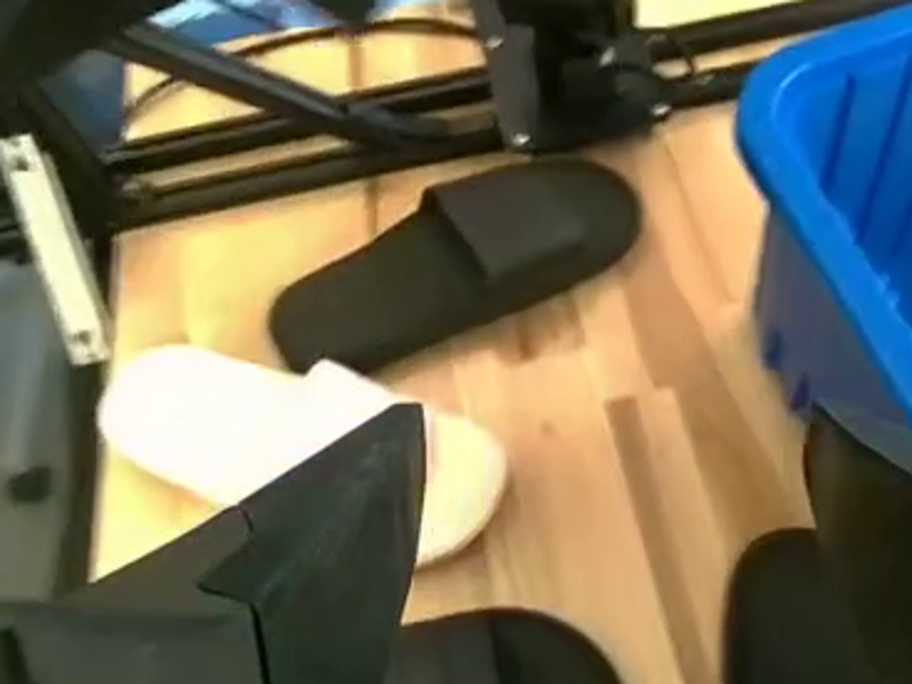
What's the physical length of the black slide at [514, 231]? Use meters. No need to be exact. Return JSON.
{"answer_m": 0.26}

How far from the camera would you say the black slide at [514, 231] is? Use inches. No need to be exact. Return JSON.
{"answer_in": 20}

